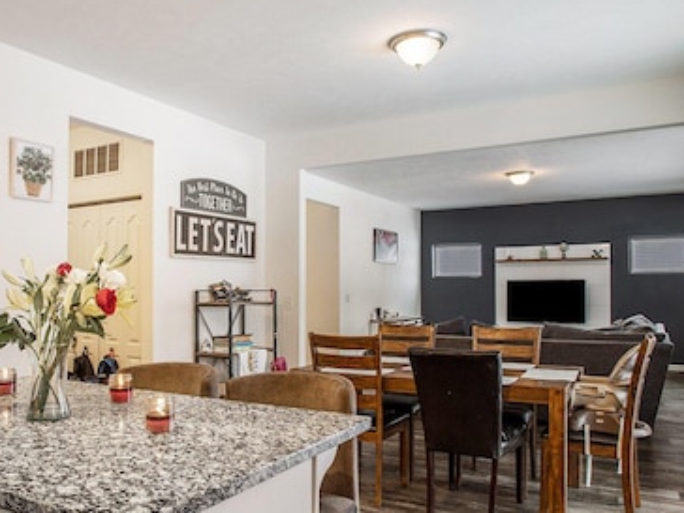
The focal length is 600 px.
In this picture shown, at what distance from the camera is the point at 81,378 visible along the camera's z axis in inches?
185

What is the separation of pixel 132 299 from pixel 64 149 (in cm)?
254

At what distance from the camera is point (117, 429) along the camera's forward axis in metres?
1.49

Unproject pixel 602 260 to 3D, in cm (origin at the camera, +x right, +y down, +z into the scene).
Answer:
(385, 8, 956)

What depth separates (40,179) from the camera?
11.5 ft

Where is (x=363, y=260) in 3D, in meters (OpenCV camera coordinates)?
(0.27, 0.06, 8.48)

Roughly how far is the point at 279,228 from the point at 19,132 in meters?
2.63

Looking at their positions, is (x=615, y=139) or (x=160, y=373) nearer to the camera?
(x=160, y=373)

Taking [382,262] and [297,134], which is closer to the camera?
[297,134]

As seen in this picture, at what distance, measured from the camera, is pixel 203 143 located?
5.01 metres

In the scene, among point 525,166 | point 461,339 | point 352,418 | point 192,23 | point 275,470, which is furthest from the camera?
point 525,166

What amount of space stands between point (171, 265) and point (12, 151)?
61.0 inches

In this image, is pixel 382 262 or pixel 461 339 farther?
pixel 382 262

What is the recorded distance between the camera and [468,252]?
1045cm

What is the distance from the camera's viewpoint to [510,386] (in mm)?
3250

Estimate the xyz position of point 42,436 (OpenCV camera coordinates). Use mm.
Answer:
(-733, 441, 1383)

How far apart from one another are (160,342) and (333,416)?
3.09 m

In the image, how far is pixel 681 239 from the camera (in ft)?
30.3

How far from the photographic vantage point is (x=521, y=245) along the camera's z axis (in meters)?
10.1

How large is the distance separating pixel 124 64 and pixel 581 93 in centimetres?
320

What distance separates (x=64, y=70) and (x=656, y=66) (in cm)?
379

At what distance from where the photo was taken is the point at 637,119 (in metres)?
4.50

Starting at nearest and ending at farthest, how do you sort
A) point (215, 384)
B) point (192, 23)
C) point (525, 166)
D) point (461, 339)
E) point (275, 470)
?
point (275, 470), point (215, 384), point (192, 23), point (461, 339), point (525, 166)
